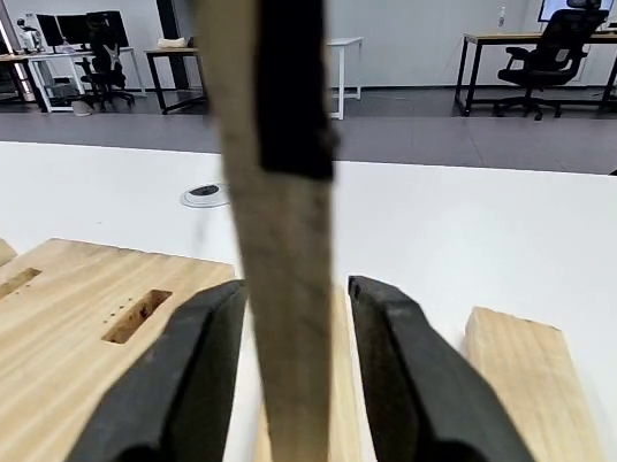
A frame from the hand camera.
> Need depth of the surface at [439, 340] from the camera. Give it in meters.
0.066 meters
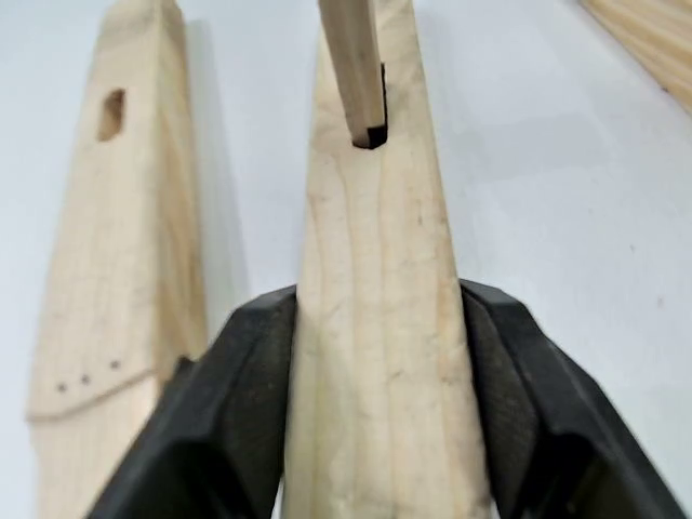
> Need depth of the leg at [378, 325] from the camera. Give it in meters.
0.080 meters
